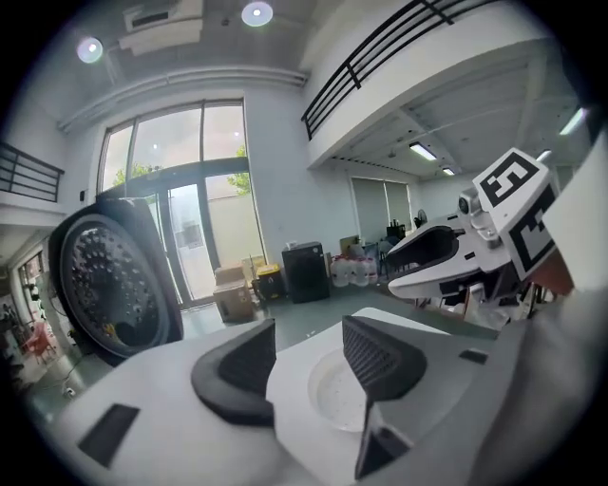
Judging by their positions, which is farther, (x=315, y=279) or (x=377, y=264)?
(x=377, y=264)

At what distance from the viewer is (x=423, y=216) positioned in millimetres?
4012

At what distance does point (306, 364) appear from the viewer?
1.128 ft

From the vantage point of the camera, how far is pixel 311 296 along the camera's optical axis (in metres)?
2.114

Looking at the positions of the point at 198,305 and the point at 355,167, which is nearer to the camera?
the point at 198,305

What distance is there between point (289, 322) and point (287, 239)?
1.552m

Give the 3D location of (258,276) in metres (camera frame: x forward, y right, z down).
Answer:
(2.255, -0.783, 0.502)

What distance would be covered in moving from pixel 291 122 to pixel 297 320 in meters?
3.800

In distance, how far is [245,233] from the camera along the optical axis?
105.50 inches

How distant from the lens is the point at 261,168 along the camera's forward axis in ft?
8.140

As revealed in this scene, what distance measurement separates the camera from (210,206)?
237.6 cm

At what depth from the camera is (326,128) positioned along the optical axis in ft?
6.524

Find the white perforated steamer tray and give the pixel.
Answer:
[335, 393]

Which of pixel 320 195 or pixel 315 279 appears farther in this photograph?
pixel 320 195

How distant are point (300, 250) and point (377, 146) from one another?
269.3 cm

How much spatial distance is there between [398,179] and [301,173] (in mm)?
3590

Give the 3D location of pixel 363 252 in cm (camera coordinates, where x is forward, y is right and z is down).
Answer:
(292.1, 120.5, 12.4)

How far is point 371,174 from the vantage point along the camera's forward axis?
3606 mm
